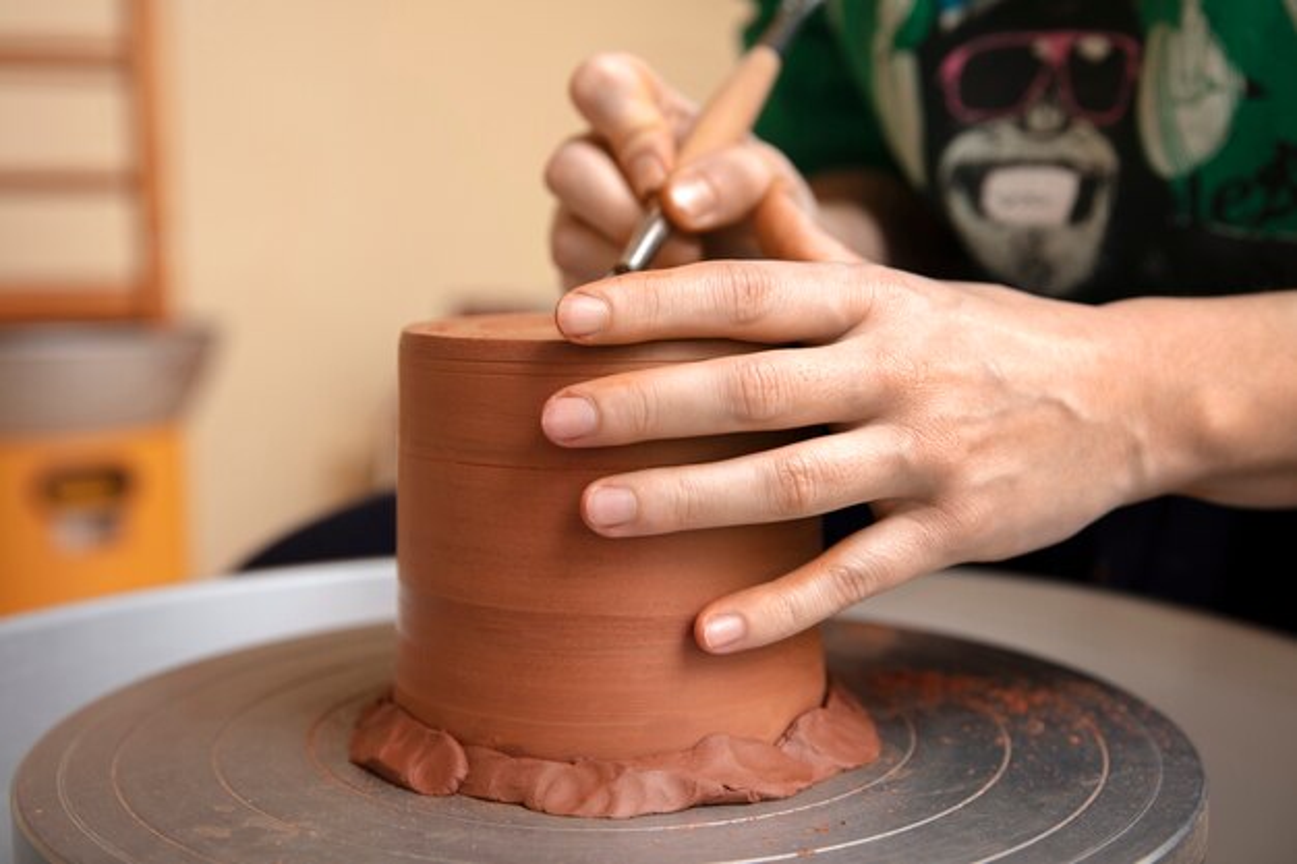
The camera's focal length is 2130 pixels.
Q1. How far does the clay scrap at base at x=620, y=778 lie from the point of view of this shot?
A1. 24.7 inches

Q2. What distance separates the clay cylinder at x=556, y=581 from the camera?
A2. 24.9 inches

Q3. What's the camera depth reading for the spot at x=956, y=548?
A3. 27.0 inches

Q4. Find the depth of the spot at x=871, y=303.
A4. 26.0 inches

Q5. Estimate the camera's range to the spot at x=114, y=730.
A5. 26.9 inches

